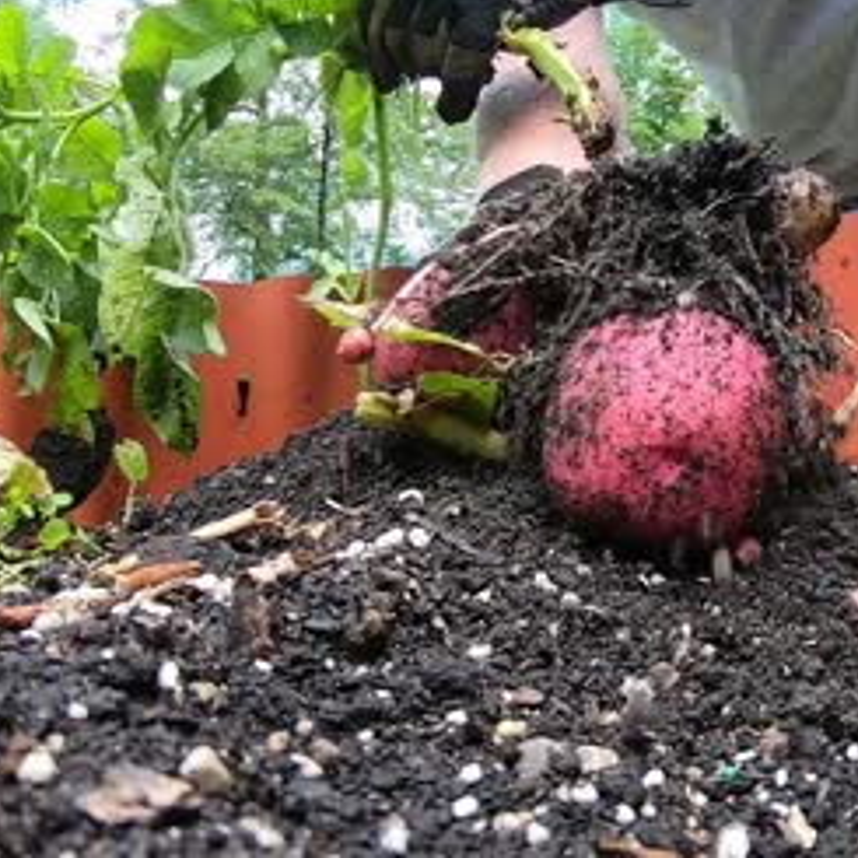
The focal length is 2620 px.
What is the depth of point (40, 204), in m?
1.164
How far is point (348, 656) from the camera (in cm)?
79.9
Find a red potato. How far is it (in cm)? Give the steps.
Position in the image: (663, 429)
Edges: (579, 520), (747, 337)
Span in the image = √((747 − 579)² + (520 − 337)²) = 248 px
Actual span ≈ 8.3 cm
Distance from the camera = focal length × actual span / span in the image = 2620 × 8.3 / 248 = 87.7 cm
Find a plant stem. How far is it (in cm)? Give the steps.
Position in the image: (383, 194)
Edges: (372, 299), (383, 96)
Span in the image = √((383 − 372)² + (299 − 96)²) = 203 px
Actual span ≈ 8.3 cm
Distance from the camera = focal length × actual span / span in the image = 2620 × 8.3 / 203 = 107.1 cm
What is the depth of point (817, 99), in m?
1.396
